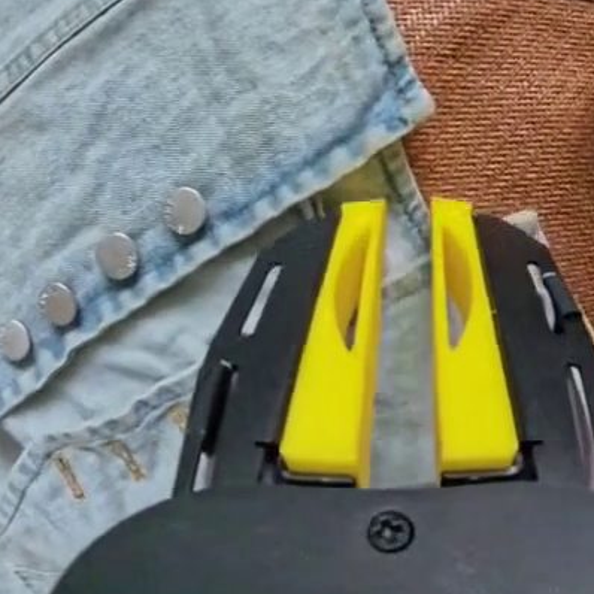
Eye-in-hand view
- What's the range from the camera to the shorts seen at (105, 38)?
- 0.142 m.
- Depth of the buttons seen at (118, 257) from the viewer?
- 0.163 m.
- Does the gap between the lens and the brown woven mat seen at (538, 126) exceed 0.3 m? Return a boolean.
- False
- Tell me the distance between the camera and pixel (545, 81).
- 0.132 m.
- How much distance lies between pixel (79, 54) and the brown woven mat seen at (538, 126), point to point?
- 0.190 m.
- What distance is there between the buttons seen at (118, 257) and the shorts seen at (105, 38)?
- 0.086 m.
